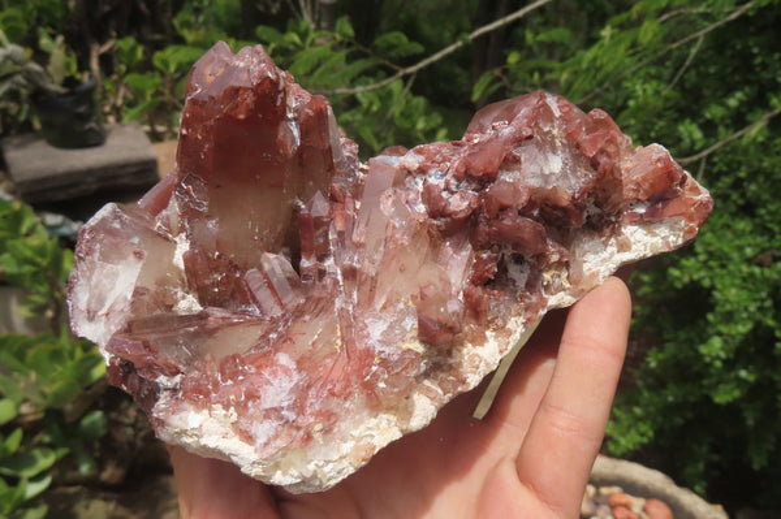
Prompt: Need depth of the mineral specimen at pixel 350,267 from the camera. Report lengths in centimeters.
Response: About 24.3 cm from the camera.

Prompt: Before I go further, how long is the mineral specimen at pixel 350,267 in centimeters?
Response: close to 16.5 cm

